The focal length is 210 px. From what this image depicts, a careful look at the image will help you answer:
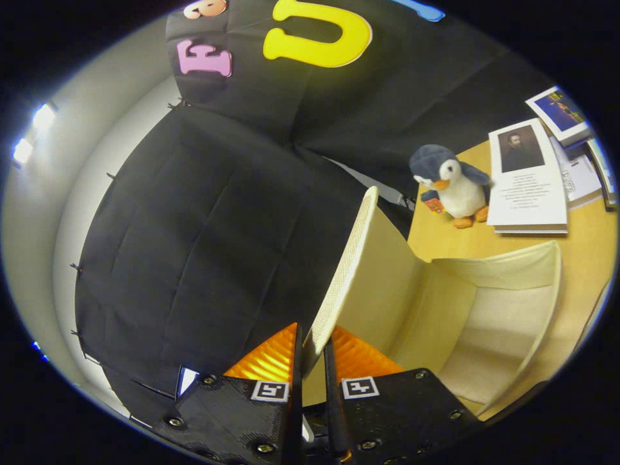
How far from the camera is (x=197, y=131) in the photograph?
933 millimetres

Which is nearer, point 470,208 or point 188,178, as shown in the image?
point 470,208

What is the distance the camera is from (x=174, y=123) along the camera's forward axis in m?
0.914

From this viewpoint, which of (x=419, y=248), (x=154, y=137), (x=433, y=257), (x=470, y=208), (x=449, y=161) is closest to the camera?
(x=449, y=161)

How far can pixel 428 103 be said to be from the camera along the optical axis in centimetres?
45.0

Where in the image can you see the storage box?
(526, 268)

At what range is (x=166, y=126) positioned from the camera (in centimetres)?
90.0

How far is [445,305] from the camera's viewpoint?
0.247 metres

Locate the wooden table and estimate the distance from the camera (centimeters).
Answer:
(445,242), 47.9 centimeters

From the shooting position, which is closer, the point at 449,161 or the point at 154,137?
the point at 449,161

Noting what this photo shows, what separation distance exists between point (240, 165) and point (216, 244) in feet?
1.461

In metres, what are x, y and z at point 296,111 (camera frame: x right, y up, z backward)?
(-0.061, 0.607, -0.784)

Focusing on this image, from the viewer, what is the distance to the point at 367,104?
58.8 centimetres

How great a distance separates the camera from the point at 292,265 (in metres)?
0.937

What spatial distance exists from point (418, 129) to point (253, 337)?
1.168 metres

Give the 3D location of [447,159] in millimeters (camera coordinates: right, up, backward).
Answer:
(257, 160, -318)

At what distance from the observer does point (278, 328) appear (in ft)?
2.828

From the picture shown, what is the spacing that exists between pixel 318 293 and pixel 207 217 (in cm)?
64.6

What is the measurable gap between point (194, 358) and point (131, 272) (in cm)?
55.0
